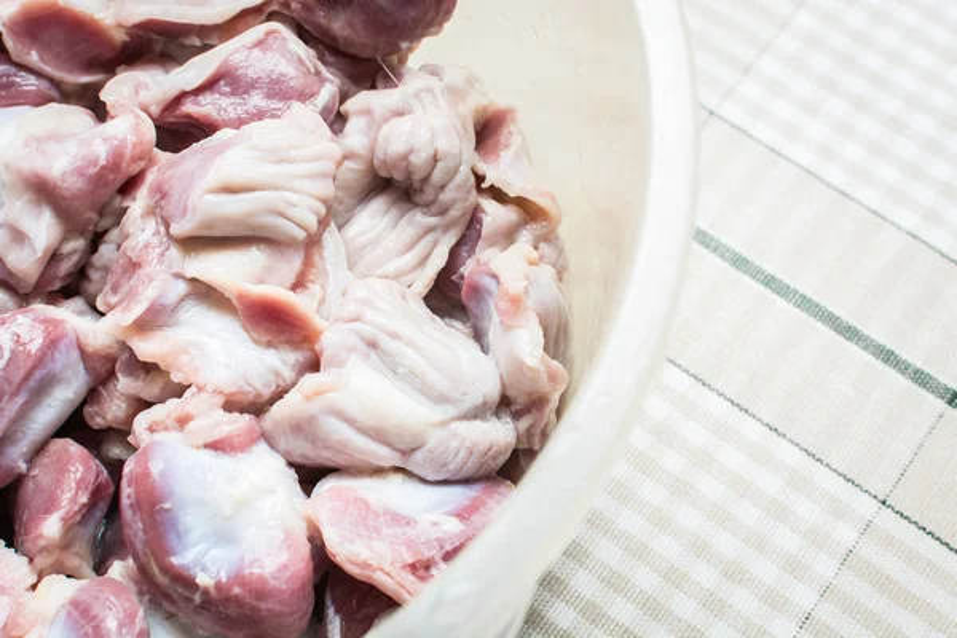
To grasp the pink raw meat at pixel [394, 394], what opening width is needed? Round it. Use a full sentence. The physical width of the pink raw meat at pixel [394, 394] comes out to 5 cm.
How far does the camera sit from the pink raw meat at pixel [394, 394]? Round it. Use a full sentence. The pink raw meat at pixel [394, 394] appears at a camera distance of 35 cm.
